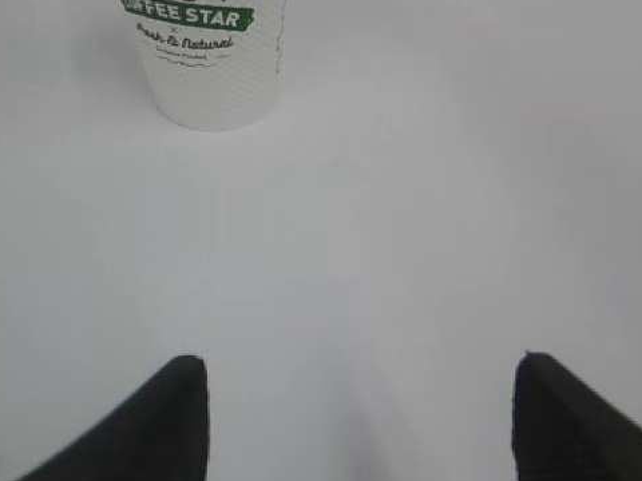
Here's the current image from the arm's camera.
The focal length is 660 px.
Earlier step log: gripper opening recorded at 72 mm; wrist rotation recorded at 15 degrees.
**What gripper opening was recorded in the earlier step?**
72 mm

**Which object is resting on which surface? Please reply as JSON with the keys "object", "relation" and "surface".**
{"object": "cup", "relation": "on", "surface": "pale surface"}

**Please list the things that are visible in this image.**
The image shows part of a white cup with green printing, a plain pale surface, and two dark gripper fingers at the lower edge.

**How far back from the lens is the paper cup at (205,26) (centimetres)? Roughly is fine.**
I'd estimate 25 cm.

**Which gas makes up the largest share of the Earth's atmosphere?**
Nitrogen

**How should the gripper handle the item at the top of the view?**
It should grasp the item gently around its sides and keep it upright, so as not to crush it or spill anything it may contain.

